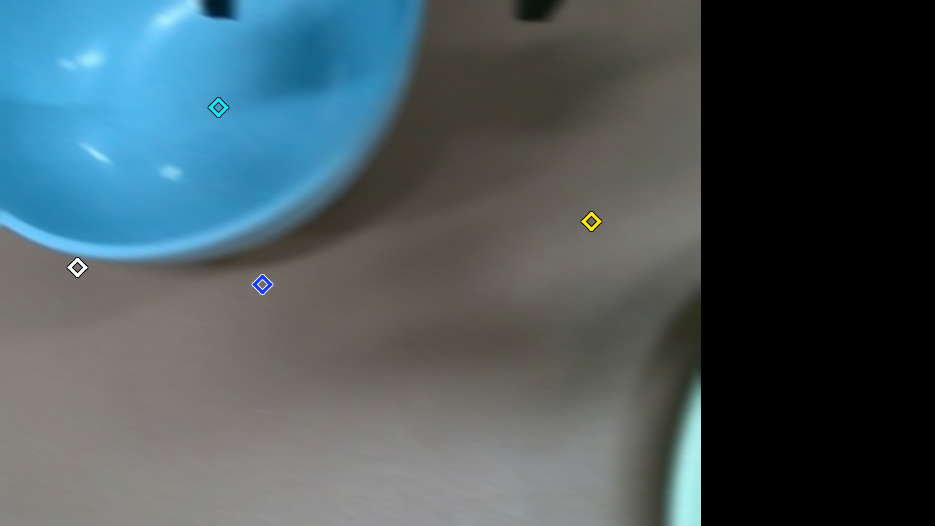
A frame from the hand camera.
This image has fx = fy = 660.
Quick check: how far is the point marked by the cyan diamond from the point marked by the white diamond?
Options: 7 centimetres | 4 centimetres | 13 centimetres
7 centimetres

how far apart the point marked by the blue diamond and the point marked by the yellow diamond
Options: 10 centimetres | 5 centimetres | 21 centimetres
10 centimetres

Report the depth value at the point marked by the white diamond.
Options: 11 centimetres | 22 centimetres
22 centimetres

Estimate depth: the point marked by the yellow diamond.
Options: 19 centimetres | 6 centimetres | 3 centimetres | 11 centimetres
19 centimetres

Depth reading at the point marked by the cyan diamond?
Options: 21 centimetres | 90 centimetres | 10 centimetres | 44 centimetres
21 centimetres

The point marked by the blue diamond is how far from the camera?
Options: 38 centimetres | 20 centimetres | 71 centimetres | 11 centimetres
20 centimetres

